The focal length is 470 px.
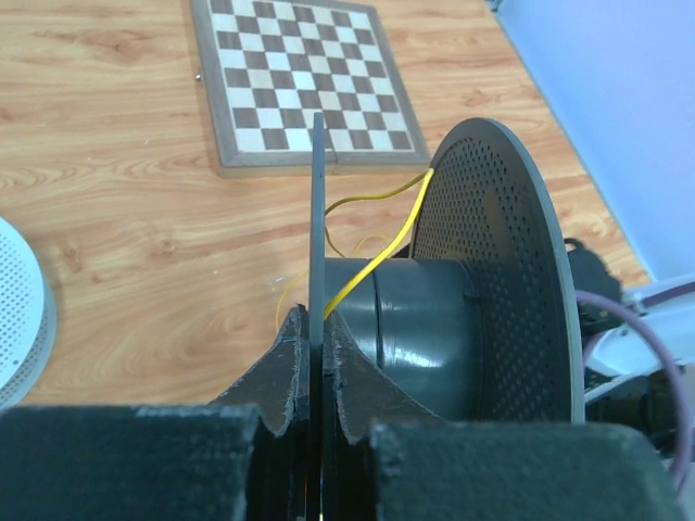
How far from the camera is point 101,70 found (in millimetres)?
538

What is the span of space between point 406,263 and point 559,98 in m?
0.872

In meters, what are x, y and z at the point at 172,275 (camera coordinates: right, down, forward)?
(-0.182, 0.015, 0.475)

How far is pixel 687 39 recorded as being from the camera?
0.719 meters

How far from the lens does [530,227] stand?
13.7cm

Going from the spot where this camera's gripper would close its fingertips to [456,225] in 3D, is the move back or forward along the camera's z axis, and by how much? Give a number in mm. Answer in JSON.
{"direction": "forward", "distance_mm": 41}

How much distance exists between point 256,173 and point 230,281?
13.8cm

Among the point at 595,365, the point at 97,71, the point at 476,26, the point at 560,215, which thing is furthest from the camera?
the point at 476,26

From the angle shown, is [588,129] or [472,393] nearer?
[472,393]

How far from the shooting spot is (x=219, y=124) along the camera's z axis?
54.2 centimetres

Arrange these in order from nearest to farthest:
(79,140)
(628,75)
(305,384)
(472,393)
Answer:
(305,384), (472,393), (79,140), (628,75)

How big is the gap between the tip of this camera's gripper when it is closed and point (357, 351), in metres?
0.042

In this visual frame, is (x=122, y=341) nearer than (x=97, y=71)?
Yes

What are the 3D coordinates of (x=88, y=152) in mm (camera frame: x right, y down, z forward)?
(-281, -117, 492)

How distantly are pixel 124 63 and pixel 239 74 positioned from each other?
138 millimetres

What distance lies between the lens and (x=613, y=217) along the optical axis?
0.790 meters

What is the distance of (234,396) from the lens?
8.1cm

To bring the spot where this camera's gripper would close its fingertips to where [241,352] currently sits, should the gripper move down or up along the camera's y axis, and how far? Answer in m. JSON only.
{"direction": "down", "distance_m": 0.075}

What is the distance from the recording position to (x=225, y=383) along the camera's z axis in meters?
0.454

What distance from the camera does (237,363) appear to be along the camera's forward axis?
46.6cm

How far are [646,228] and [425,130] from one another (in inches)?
17.18

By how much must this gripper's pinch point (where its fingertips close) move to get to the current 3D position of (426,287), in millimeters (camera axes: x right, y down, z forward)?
(39, -9, 26)

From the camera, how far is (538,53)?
36.54 inches

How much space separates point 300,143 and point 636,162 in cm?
59.8

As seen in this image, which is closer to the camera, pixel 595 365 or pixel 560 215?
pixel 595 365

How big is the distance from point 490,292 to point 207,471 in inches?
5.49

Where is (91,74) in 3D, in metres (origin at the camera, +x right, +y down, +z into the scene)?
(-0.299, -0.218, 0.531)
